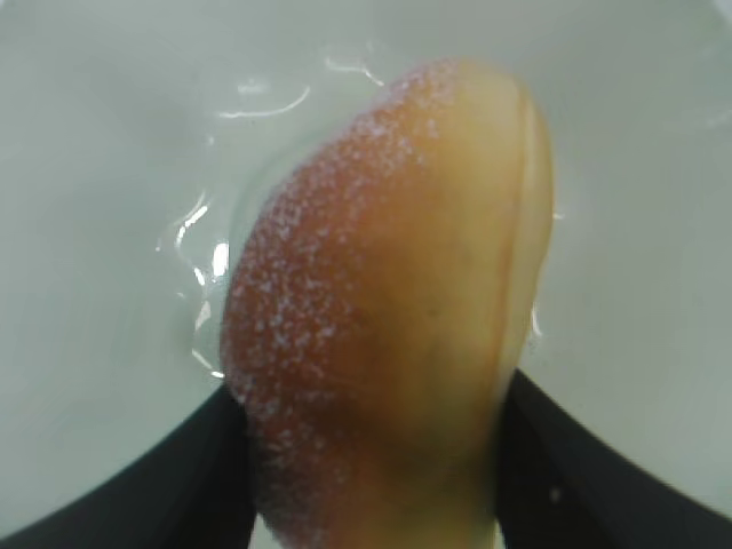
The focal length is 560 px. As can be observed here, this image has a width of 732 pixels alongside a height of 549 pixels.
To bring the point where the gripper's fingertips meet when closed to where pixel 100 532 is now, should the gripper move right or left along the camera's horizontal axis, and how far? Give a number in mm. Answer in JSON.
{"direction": "left", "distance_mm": 32}

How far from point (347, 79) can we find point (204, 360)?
102mm

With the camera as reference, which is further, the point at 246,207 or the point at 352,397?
the point at 246,207

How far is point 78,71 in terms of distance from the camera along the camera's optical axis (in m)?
0.144

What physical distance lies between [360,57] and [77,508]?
150 millimetres

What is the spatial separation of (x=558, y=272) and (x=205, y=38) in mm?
129

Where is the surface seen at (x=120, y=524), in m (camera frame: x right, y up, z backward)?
(-0.028, -0.031, -0.066)

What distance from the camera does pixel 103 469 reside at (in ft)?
0.605

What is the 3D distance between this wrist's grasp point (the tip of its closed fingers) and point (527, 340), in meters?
0.079

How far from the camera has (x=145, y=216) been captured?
0.563 ft

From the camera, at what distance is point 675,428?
183 millimetres

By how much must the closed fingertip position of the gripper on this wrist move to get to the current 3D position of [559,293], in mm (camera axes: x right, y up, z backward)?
(60, 20, -62)

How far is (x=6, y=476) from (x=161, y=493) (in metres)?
0.151

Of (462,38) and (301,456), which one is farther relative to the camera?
(462,38)

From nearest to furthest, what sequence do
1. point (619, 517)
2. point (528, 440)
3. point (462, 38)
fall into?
point (619, 517), point (528, 440), point (462, 38)

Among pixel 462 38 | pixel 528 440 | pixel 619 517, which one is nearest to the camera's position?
pixel 619 517

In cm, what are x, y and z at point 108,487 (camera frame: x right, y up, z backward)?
(-3.4, -3.1, -7.5)

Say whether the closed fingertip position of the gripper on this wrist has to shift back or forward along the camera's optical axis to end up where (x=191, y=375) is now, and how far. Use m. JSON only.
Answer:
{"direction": "forward", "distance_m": 0.061}

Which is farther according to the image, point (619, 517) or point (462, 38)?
point (462, 38)

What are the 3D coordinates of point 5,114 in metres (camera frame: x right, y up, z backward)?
(-0.085, 0.033, -0.133)

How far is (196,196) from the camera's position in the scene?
0.595ft

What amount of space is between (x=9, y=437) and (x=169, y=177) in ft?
0.332

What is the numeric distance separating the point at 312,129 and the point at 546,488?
0.135m

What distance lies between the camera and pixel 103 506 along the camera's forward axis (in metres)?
0.070

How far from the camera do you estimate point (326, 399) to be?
3.61 inches

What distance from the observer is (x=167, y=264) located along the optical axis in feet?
0.586

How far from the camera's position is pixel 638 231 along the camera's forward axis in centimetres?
17.8
